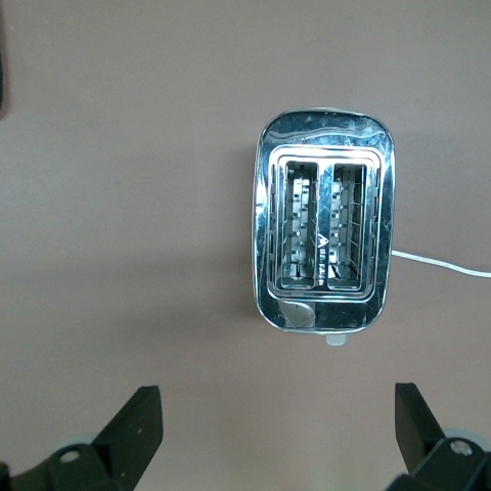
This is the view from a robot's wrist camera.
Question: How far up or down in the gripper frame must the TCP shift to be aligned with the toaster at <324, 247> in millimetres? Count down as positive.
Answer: -27

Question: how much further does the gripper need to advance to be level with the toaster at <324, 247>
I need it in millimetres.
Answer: 286

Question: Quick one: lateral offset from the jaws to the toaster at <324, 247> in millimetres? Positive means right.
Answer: 36

